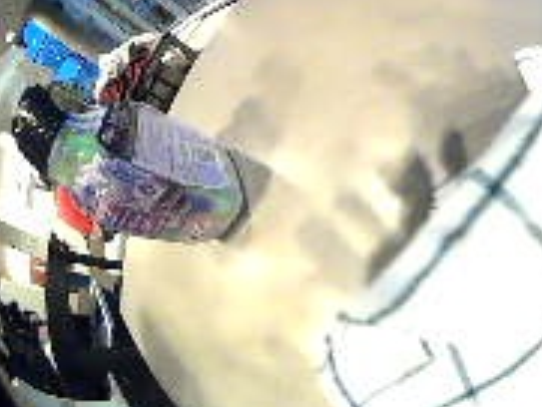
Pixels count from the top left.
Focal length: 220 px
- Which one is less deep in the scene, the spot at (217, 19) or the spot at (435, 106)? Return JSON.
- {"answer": "spot at (435, 106)"}
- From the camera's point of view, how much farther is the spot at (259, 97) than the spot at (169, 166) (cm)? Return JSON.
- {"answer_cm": 8.0}
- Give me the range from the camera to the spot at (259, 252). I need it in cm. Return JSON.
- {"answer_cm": 19.8}
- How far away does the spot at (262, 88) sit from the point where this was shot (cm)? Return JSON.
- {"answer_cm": 25.5}
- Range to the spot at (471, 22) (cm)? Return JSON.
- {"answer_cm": 10.1}
